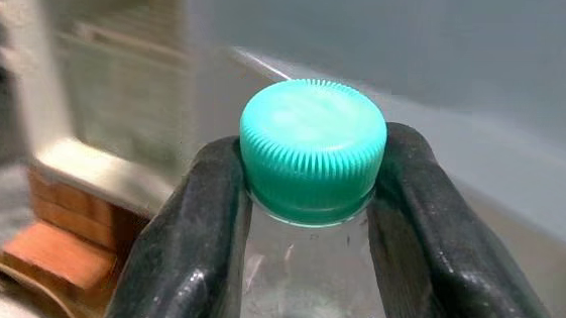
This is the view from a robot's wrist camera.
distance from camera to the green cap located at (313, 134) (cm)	7.6
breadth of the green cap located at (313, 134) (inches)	1.1
